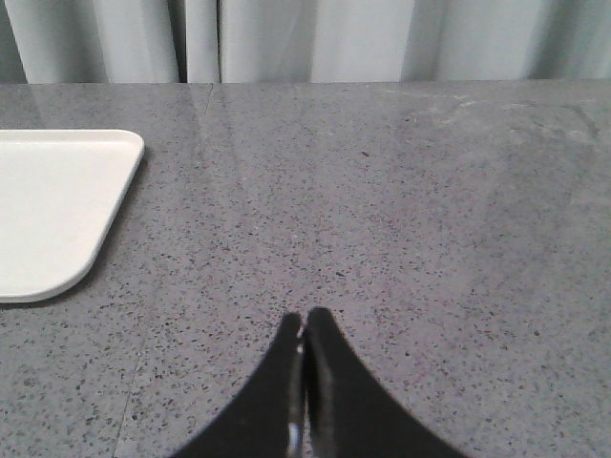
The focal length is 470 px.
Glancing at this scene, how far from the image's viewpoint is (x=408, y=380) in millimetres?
263

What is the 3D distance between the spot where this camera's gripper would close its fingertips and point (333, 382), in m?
0.037

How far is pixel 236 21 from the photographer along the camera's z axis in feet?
1.877

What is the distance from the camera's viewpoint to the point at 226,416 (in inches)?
2.81

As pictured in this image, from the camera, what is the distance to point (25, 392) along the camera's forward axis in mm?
254

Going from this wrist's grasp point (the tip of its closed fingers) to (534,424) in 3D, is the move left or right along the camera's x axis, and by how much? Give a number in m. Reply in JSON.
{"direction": "right", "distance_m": 0.116}

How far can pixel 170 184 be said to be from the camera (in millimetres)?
418

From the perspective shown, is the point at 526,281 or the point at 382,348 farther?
the point at 526,281

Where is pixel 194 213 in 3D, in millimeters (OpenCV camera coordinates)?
(-89, -4, 385)

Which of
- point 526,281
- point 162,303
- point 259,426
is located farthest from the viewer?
point 526,281

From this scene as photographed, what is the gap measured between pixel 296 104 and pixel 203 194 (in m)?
0.213

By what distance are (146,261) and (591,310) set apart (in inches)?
11.86

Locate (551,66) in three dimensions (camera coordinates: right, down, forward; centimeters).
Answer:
(34.2, -20.8, 65.1)

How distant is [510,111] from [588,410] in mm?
398

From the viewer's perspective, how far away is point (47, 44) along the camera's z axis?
0.578m

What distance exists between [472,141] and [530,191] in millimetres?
97

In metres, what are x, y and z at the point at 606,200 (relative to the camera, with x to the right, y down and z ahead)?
(0.264, -0.015, 0.412)

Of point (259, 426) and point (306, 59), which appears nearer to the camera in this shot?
point (259, 426)

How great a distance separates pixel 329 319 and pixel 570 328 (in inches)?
9.89

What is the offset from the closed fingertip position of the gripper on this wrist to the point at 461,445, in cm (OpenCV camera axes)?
(7.6, 8.0, 11.8)

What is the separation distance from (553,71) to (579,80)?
0.116 feet

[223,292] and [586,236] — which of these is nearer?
[223,292]

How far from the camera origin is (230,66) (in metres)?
0.606

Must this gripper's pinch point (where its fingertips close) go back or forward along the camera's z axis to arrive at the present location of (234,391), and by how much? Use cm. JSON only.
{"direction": "forward", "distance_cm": 14.0}

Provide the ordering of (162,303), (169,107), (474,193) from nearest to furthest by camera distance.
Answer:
(162,303) < (474,193) < (169,107)

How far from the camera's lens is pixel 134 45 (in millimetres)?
583

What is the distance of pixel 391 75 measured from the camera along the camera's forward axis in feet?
2.074
